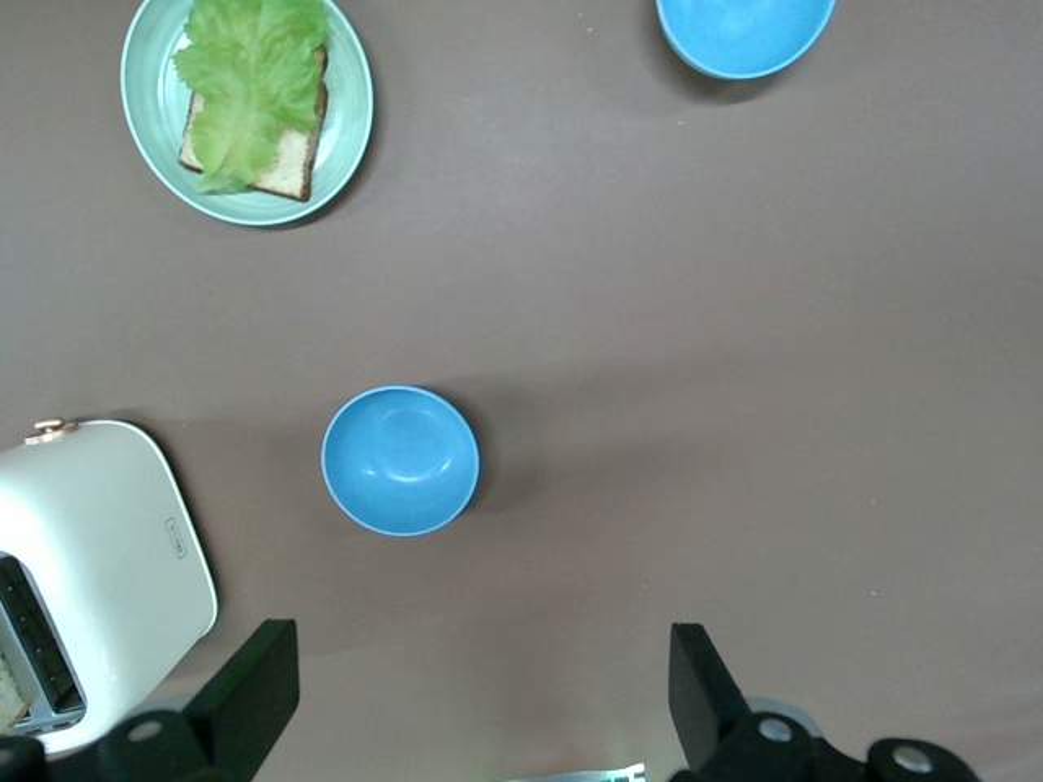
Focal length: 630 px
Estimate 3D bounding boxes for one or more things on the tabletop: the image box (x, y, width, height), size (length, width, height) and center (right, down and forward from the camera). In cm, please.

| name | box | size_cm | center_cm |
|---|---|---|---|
| blue bowl | [321, 386, 158, 150] | [13.4, 12.8, 4.4] | [-10.7, 6.0, 57.7] |

